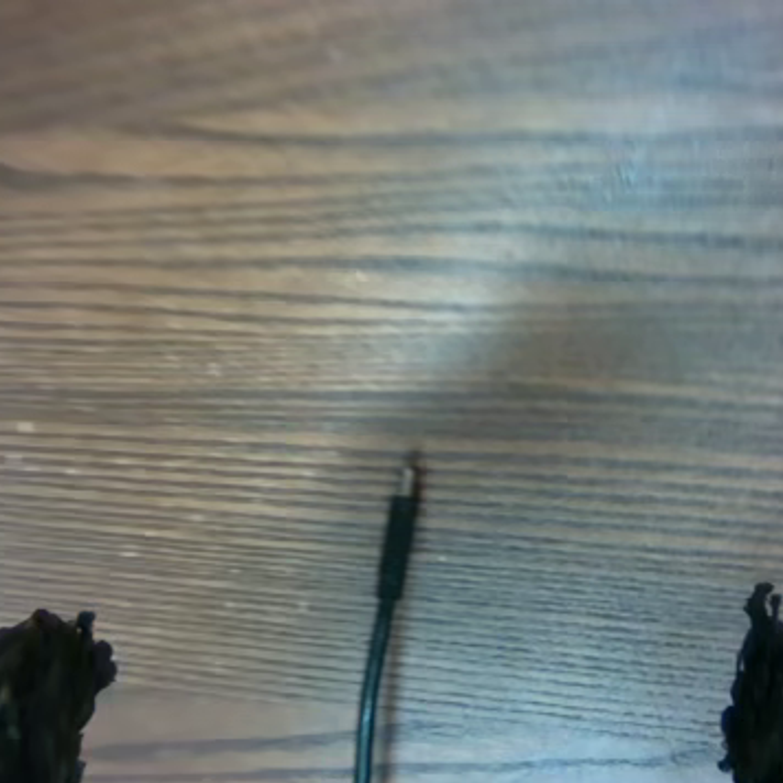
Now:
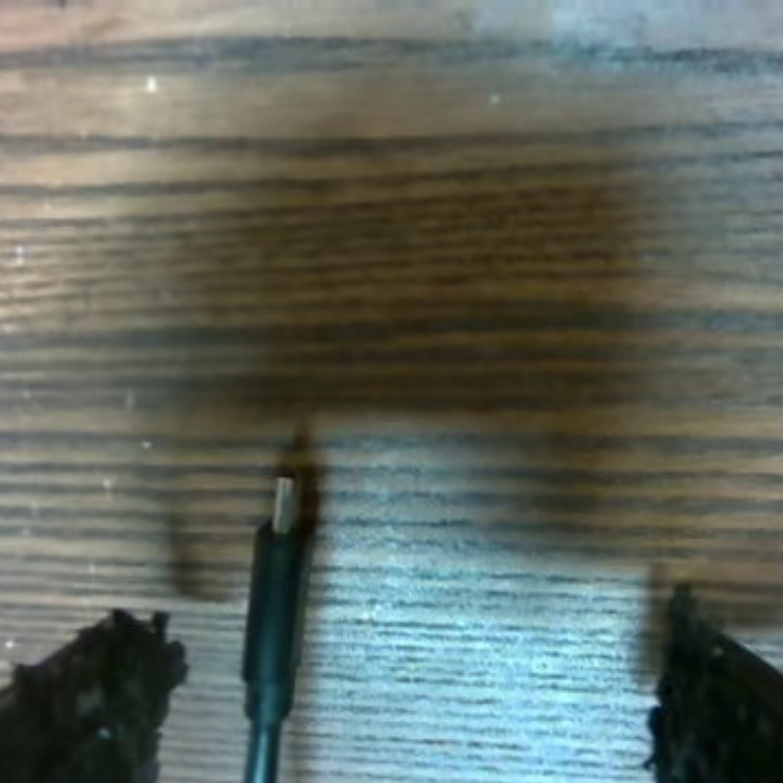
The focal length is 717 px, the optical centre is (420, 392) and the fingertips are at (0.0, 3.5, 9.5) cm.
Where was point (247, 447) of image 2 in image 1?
[380, 455]
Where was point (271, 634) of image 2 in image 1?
[392, 559]
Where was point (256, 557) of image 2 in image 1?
[386, 517]
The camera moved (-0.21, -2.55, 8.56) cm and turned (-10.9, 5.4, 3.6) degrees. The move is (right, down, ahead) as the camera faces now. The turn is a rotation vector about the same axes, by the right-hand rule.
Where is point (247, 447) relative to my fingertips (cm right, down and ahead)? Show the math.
Same point in image 1: (380, 455)
Lens distortion: small
Without the rotation = (380, 455) rotated by (10.9, -5.4, -3.6) degrees = (311, 323)
Disparity in y = 323 − 447 = -124 px
Pixels from centre = 323 − 392 = -69 px
Depth = (focal length × move down − pixels from centre × move ahead) / disparity = (717 × (-2.55) − (-69) × 8.56) / (-124) = (-1828.35 − (-590.64)) / (-124) = -1237.71 / (-124) = 10.0 cm
Right of the camera = (x − centre x) × depth / focal length = (247 − 420) × 10.0 / 717 = -2.4 cm
Down from the camera = (y − centre y) × depth / focal length = (447 − 392) × 10.0 / 717 = 0.8 cm
From the fingertips = (right, down, depth) − fingertips = (-2.4, 0.8, 10.0) − (0.0, 3.5, 9.5) = (-2.4, -2.7, 0.5) cm
Would closing now pinch that exact spot? no
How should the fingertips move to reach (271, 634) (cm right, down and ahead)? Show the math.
Same point in image 1: (392, 559)
Lens distortion: small
Without the rotation = (392, 559) rotated by (10.9, -5.4, -3.6) degrees = (331, 424)
Disparity in y = 424 − 634 = -210 px
Pixels from centre = 424 − 392 = 32 px
Depth = (focal length × move down − pixels from centre × move ahead) / disparity = (717 × (-2.55) − 32 × 8.56) / (-210) = (-1828.35 − 273.92) / (-210) = -2102.27 / (-210) = 10.0 cm
Right of the camera = (x − centre x) × depth / focal length = (271 − 420) × 10.0 / 717 = -2.1 cm
Down from the camera = (y − centre y) × depth / focal length = (634 − 392) × 10.0 / 717 = 3.4 cm
From the fingertips = (right, down, depth) − fingertips = (-2.1, 3.4, 10.0) − (0.0, 3.5, 9.5) = (-2.1, -0.1, 0.5) cm
Would closing now pinch that exact spot? maybe
